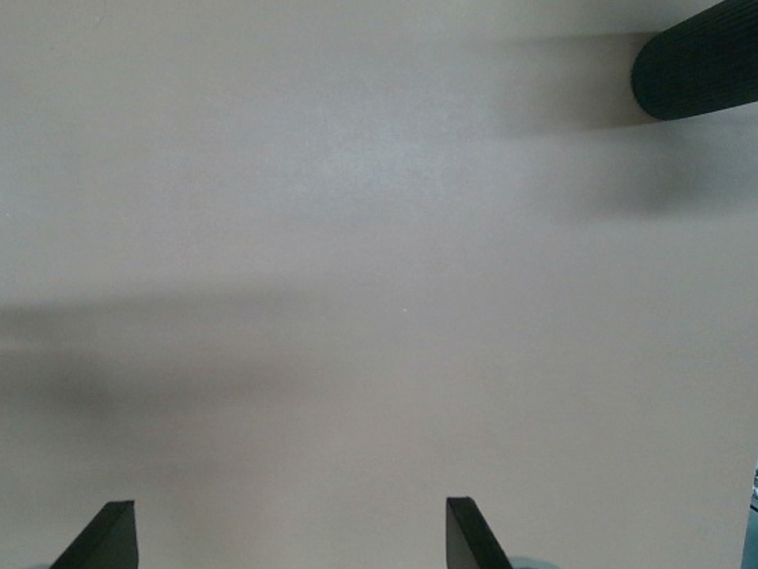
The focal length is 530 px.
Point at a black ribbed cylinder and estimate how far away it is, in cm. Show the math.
Position in the image: (697, 68)
Endpoints: (691, 18), (712, 111)
Apparent size = √((712 - 691)² + (111 - 18)²) = 95 px
Real size ≈ 9.0 cm
Distance from the camera = focal length · real size / apparent size = 530 · 9.0 / 95 = 50.2 cm
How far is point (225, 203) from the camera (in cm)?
59.4
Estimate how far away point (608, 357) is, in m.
0.650
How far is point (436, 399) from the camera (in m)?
0.652
